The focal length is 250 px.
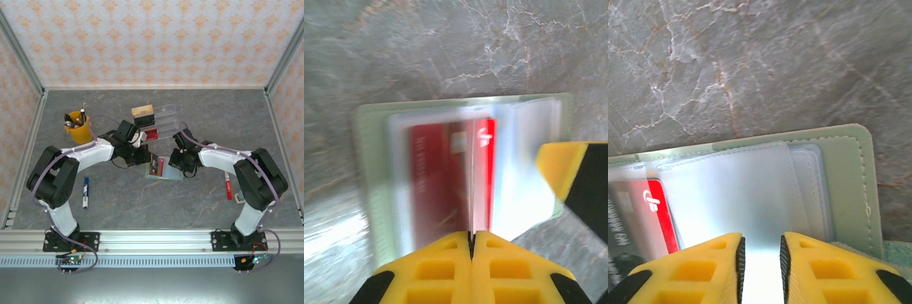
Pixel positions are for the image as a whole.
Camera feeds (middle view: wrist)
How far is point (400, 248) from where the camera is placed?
133 mm

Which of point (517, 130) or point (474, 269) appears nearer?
point (474, 269)

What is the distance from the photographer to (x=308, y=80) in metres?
0.095

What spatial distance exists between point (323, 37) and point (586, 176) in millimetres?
135

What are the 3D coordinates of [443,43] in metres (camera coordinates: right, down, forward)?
(-0.006, -0.053, 0.123)

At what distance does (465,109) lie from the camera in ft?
0.451

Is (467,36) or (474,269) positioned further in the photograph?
(467,36)

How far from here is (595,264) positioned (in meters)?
0.307

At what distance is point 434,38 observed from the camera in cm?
11.9

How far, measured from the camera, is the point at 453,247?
81mm

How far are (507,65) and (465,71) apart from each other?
3.3 cm

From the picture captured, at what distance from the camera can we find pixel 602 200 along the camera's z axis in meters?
0.123

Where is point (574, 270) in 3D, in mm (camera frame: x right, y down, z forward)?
(133, 134, 272)

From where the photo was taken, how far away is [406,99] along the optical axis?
118mm

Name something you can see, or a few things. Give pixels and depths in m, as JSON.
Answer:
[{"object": "red card", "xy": [439, 183], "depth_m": 0.136}]

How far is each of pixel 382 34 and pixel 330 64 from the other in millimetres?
25

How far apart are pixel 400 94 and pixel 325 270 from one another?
86 millimetres

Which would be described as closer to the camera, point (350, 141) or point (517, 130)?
point (350, 141)
